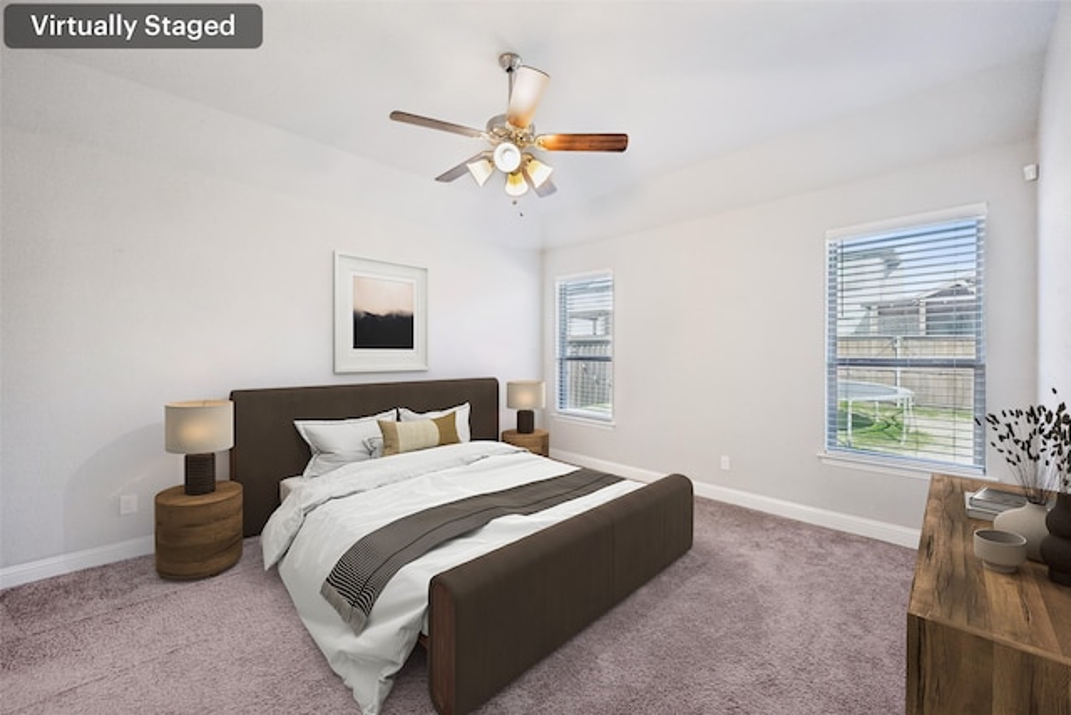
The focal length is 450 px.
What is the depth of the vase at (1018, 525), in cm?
138.5
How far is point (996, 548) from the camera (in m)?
1.266
